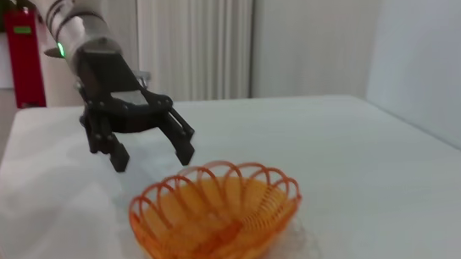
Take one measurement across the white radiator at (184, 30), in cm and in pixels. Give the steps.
Real size ≈ 36.6 cm
Opposite edges: (138, 30), (251, 30)
Apparent size = 251 − 138 = 113 px
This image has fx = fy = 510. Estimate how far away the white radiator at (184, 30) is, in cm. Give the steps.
Depth = focal length × real size / apparent size = 510 × 36.6 / 113 = 165.2 cm
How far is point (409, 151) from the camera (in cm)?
69.1
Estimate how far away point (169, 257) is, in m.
0.366
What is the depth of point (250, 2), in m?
1.655
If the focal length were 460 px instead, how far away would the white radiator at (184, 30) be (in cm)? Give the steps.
Depth = focal length × real size / apparent size = 460 × 36.6 / 113 = 149.0 cm
